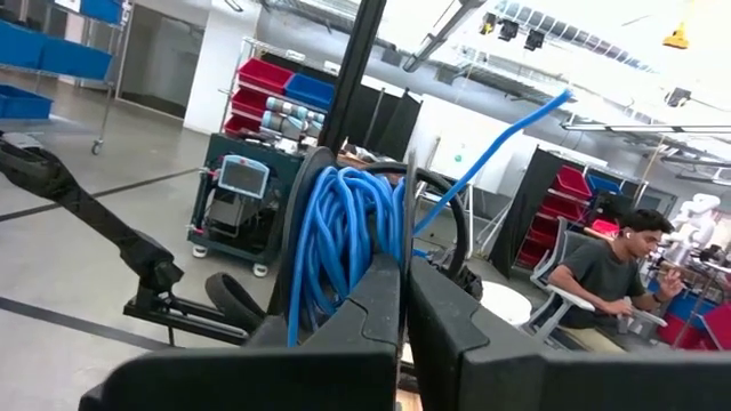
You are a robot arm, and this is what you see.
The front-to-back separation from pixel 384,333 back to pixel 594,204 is four hundred thirty-three centimetres.
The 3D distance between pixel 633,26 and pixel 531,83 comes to one hundred forty-one centimetres.
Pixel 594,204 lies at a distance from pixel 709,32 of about one hundred ninety-three centimetres.
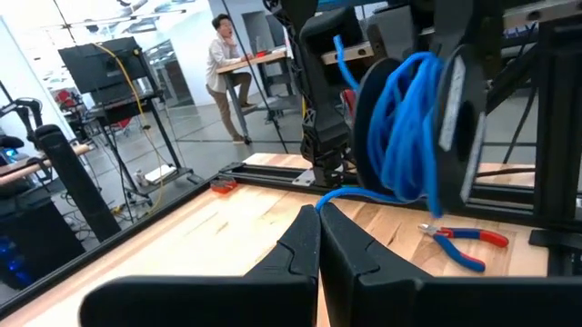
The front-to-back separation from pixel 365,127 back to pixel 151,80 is two hundred forty-three centimetres.
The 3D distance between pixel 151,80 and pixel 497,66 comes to two hundred eighty-three centimetres.
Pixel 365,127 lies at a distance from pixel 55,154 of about two hundred one centimetres.
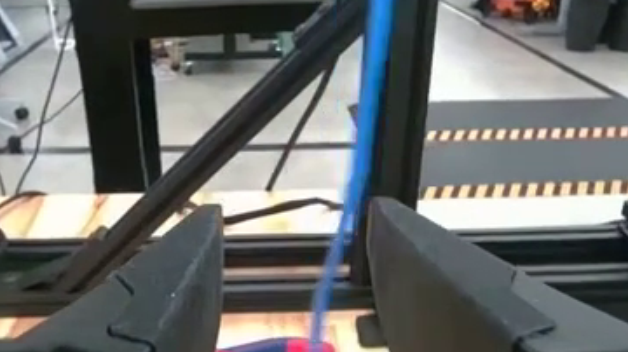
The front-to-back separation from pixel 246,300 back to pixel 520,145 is one hundred ninety-nine centimetres.
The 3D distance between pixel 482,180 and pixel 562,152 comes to forty-eight centimetres.
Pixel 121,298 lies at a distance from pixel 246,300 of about thirty-five centimetres.
